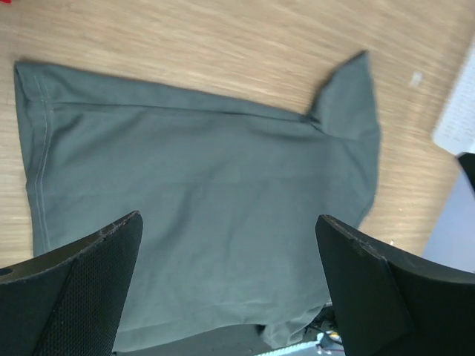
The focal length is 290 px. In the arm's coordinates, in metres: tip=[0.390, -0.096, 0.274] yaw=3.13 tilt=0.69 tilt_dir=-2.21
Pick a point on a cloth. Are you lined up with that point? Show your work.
Cloth: pixel (230, 178)
Spot straight below the gripper: (144, 133)
Offset right in the image ~ 0.120 m
Offset up in the image ~ -0.078 m
Image right, in the arm's axes = (cos(yaw), sin(yaw)) = (cos(3.13), sin(3.13)) = (-1.000, 0.012)
Image up, in the arm's axes = (-sin(yaw), cos(yaw)) = (-0.012, -1.000)
Move = offset right * image right + offset up * image up = 0.120 * (-1.000, 0.012) + (-0.078) * (-0.012, -1.000) = (-0.119, 0.079) m
Target = tip + move = (0.390, -0.096) + (-0.119, 0.079) = (0.271, -0.017) m
Length of the move = sqrt((-0.119)**2 + 0.079**2) = 0.143 m
Lined up (within 0.02 m)? 0.143 >= 0.02, so no
